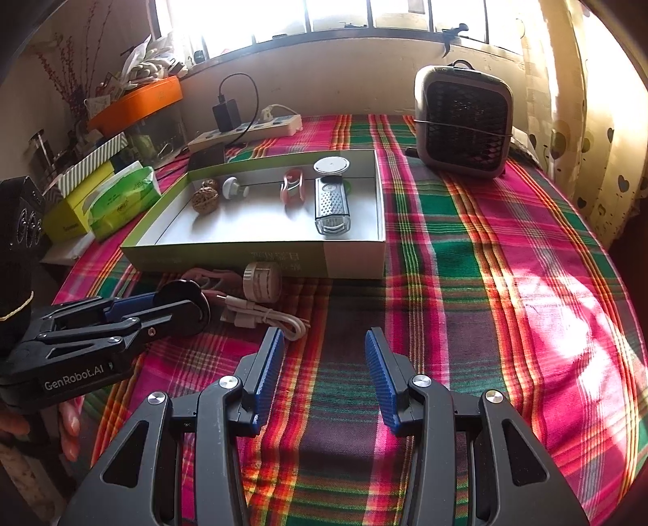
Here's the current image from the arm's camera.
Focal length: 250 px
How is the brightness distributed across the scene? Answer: The window at the top is overexposed and a bright patch of light falls on the right side of the tablecloth, while other areas are darker.
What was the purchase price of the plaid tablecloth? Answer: The purchase price of the tablecloth cannot be determined from the photo.
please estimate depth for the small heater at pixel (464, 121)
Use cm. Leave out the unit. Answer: 20.0
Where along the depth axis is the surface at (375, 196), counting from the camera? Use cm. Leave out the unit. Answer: 23.0
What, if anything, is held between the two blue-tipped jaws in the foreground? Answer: Nothing is held between the two jaws, which are open and empty.
